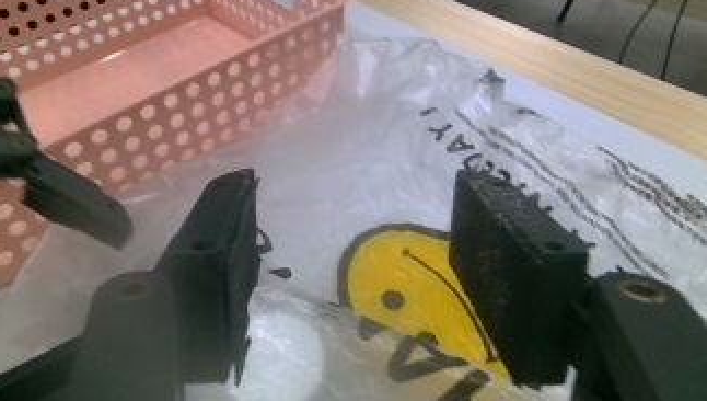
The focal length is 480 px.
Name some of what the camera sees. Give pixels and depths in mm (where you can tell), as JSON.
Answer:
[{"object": "perforated pink basket", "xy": [134, 55], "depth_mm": 424}, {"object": "smiley", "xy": [408, 294], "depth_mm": 258}, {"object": "film", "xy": [419, 134]}]

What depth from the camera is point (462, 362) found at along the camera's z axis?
183mm

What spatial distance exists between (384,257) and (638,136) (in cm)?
21.1

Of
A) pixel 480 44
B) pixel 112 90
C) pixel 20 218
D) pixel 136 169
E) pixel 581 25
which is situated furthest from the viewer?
pixel 581 25

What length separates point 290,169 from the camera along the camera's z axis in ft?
1.01

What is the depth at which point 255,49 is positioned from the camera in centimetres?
29.0

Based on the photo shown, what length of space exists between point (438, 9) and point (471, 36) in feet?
0.20

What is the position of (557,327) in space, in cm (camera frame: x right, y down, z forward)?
(3.1, 1.9, 7.7)

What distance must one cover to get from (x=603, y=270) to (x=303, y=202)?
16.5 cm

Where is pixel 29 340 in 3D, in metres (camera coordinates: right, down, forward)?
(-0.177, 0.077, 0.247)

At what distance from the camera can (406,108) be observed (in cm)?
31.4

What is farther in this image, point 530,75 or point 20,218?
point 530,75

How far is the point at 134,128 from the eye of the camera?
0.26 metres

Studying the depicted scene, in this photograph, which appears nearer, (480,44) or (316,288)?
(316,288)

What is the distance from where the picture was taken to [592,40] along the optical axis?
64.93 inches

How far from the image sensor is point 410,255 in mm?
274

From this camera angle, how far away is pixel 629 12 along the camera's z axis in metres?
1.74
